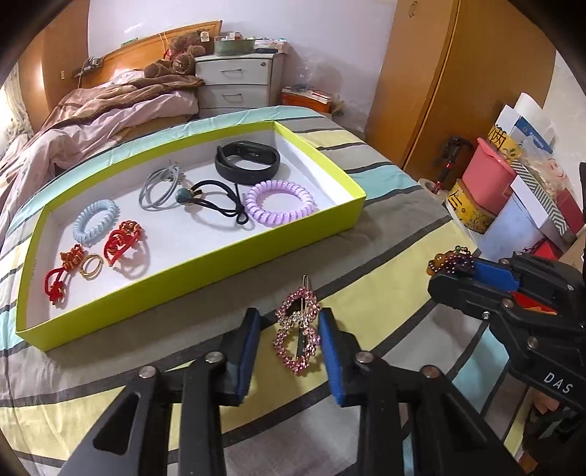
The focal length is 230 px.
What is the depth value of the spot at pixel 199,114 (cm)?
About 96.8cm.

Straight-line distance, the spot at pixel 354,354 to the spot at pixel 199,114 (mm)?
The distance is about 1308mm.

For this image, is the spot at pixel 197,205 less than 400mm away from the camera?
yes

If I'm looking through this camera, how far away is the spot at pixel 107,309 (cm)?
It's 9.4cm away.

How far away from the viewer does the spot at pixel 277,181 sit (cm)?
18.7cm.

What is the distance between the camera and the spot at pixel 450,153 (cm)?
About 64.1cm from the camera.

